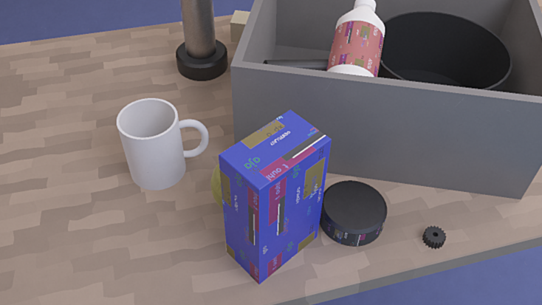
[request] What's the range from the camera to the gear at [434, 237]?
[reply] ~0.633m.
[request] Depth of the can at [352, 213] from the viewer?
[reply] ~0.629m.
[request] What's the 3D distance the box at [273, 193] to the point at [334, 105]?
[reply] ~0.182m.
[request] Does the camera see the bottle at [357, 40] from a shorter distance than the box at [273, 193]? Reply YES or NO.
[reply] NO.
